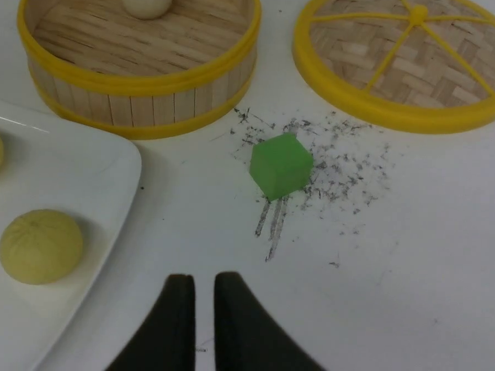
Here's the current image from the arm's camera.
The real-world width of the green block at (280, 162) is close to 5.0 cm.
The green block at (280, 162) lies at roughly 38.0 cm from the camera.
